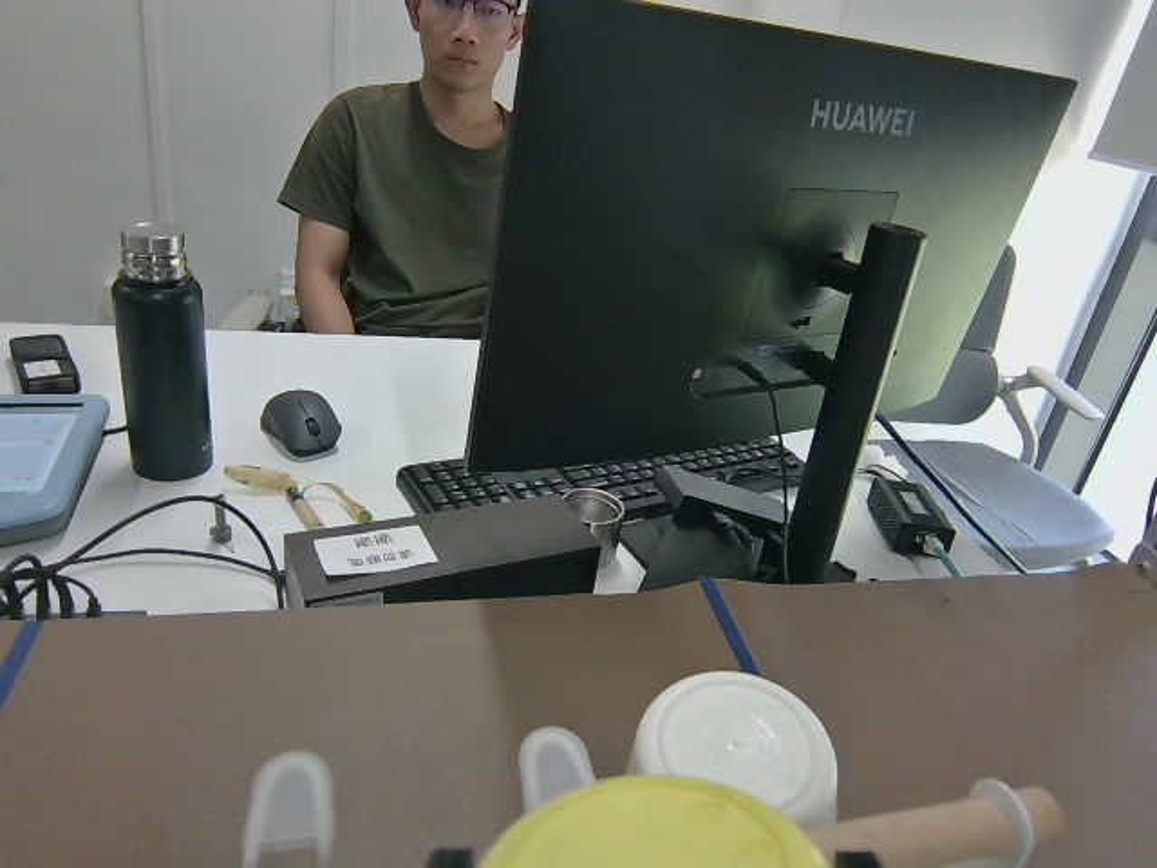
The dark bottle at pixel 158,308 is at a depth of 70.1 cm.
The cup at pixel 601,510 is at a depth of 75.6 cm.
The black monitor at pixel 700,154 is at a depth of 54.0 cm.
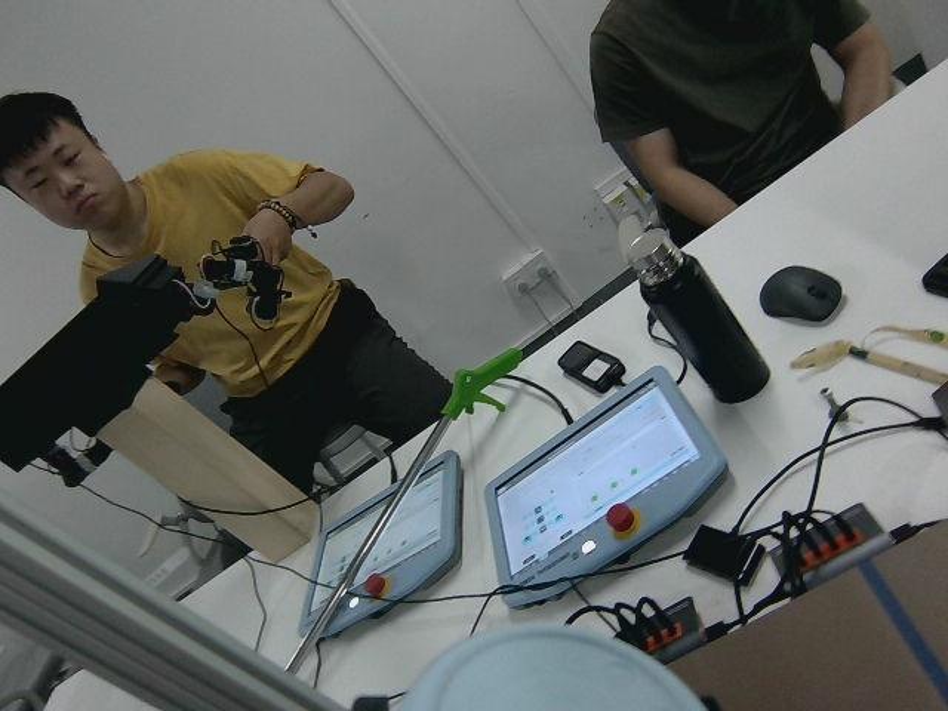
The dark bottle at pixel 679,292 is at a depth of 72.0 cm.
